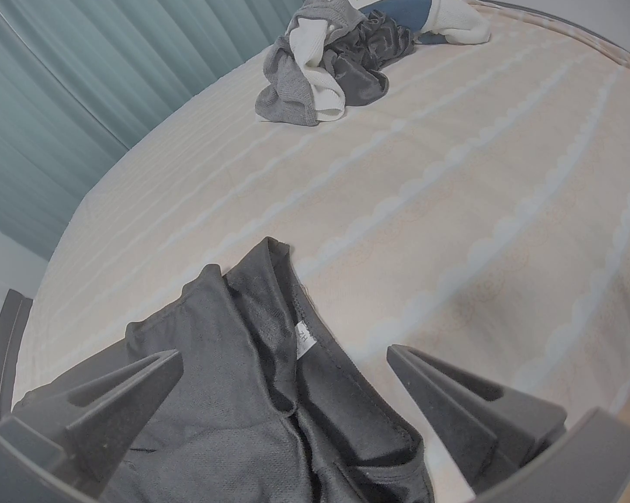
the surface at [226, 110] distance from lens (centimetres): 48.5
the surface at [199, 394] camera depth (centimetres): 13.1
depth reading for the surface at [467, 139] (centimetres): 18.5
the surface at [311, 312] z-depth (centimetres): 15.7
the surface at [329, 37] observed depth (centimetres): 22.4
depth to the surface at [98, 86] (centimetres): 75.5
